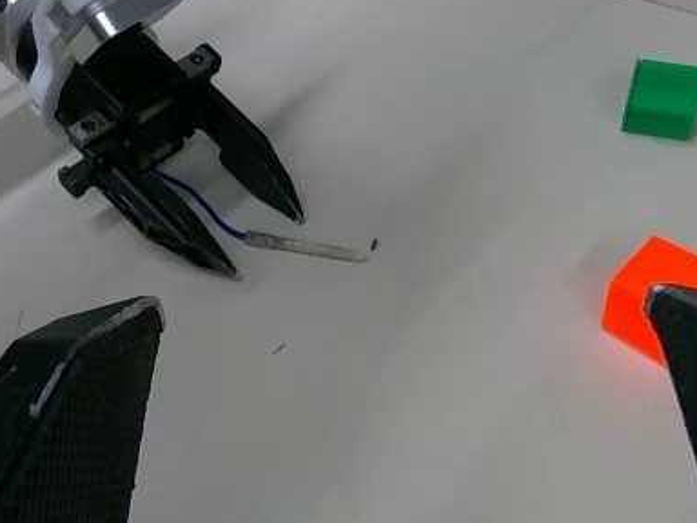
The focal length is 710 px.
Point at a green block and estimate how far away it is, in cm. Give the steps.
Position in the image: (667, 93)
Edge pixels: (659, 135), (670, 63)
Size in the image = sqrt((670 - 659)**2 + (135 - 63)**2) = 73 px
Real size ~ 3.3 cm
Distance from the camera = focal length * real size / size in the image = 710 * 3.3 / 73 = 32.1 cm
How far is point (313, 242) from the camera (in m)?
0.306
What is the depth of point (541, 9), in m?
0.409
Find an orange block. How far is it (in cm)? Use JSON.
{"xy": [661, 262], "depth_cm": 24.4}
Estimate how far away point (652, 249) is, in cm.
24.8
